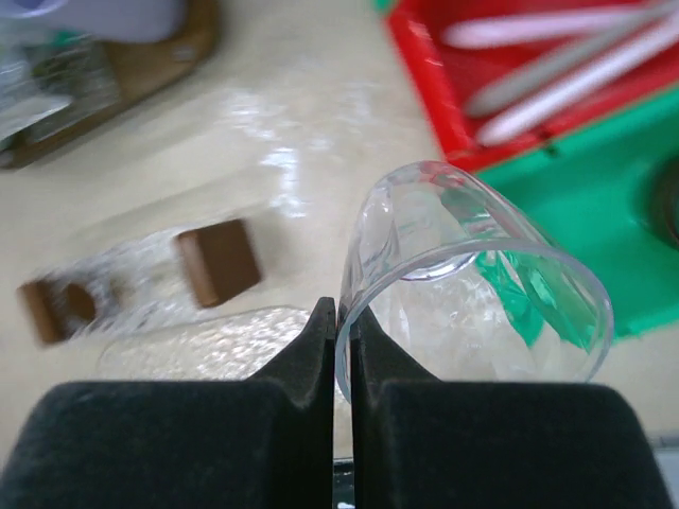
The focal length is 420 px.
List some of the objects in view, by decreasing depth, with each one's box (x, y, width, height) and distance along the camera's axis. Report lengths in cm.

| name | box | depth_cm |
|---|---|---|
| brown wooden board | [0, 0, 221, 169] | 34.7 |
| brown block | [176, 220, 85, 88] | 31.6 |
| green plastic tray | [480, 88, 199, 250] | 29.1 |
| white marker | [441, 5, 200, 44] | 27.4 |
| red plastic tray | [387, 0, 292, 171] | 26.7 |

